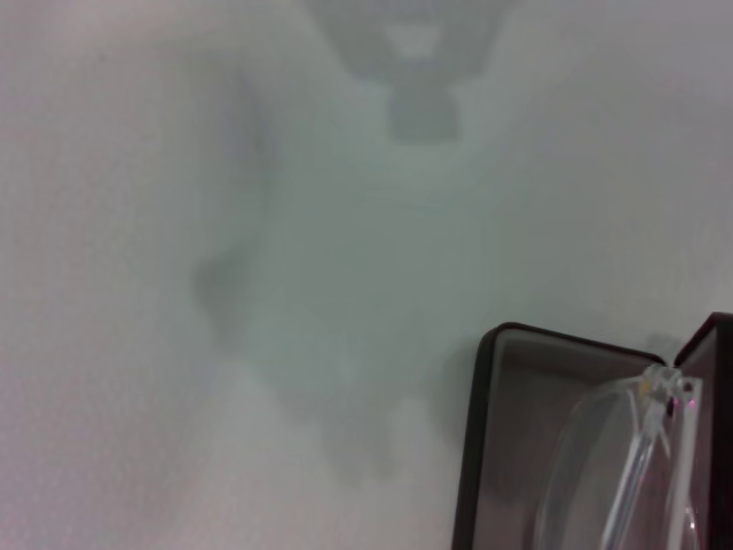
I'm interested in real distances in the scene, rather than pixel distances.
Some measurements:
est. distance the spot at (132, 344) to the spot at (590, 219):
17.6 centimetres.
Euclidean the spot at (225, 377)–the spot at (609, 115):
18.6 centimetres.
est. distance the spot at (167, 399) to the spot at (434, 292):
9.9 centimetres.
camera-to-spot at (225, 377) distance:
23.1 centimetres.
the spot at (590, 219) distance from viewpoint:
27.3 centimetres.
